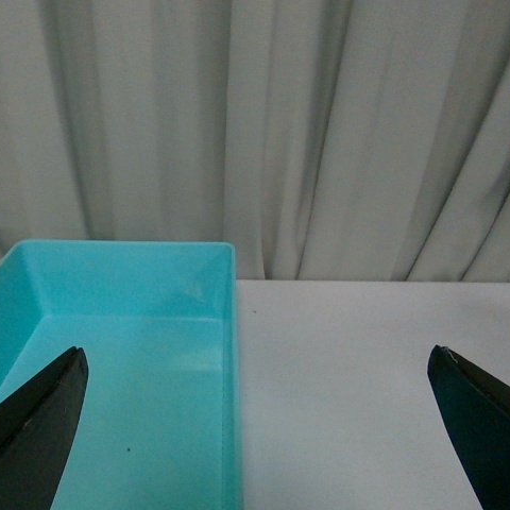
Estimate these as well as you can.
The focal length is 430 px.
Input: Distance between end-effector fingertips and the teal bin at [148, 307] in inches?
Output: 16.0 inches
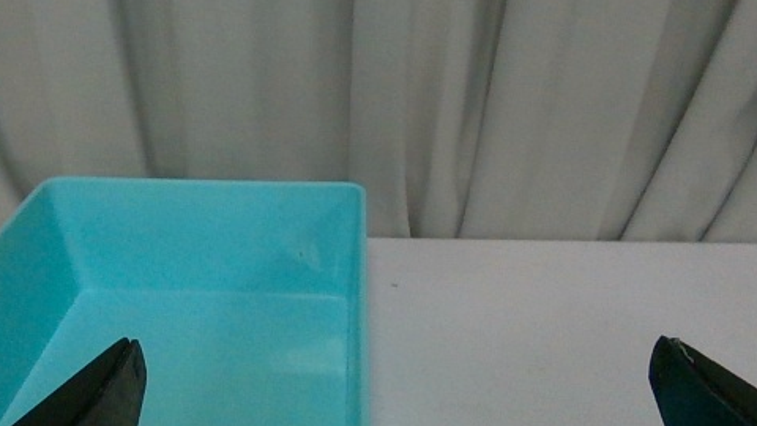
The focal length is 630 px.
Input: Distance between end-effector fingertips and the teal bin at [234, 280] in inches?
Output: 16.0 inches
